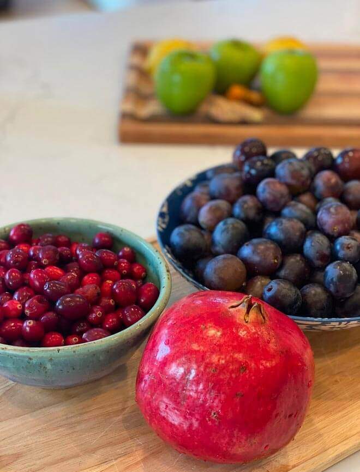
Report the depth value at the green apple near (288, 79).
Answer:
Its depth is about 91.5 cm.
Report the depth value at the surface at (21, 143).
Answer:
Its depth is about 89.8 cm.
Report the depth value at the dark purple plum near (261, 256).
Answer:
Its depth is about 56.9 cm.
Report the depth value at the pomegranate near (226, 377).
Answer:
Its depth is about 47.7 cm.
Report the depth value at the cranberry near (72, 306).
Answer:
Its depth is about 52.4 cm.
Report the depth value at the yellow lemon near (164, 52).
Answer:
Its depth is about 99.9 cm.
